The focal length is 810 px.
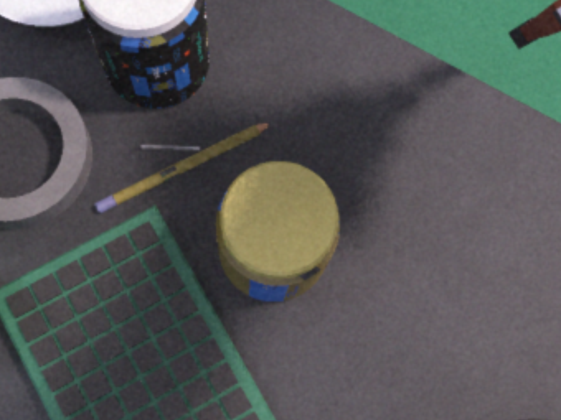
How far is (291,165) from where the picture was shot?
514 mm

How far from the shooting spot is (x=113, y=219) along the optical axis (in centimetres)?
59.6

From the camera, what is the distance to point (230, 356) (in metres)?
0.561

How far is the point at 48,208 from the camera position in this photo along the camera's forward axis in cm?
57.2

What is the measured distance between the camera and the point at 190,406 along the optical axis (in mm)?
552

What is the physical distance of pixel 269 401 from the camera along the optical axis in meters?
0.569
